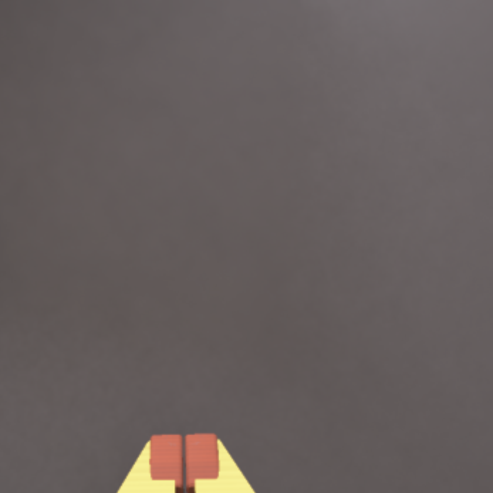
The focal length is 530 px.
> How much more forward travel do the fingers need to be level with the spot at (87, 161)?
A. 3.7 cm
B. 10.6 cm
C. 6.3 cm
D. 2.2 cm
C.
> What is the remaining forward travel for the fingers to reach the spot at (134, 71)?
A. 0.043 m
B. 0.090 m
B.
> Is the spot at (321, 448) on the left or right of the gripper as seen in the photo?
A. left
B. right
B.
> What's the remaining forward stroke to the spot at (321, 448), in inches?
0.7 in
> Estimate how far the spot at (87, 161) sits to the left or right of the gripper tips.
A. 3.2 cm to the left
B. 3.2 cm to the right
A.
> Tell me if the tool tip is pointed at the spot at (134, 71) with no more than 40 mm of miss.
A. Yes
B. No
B.
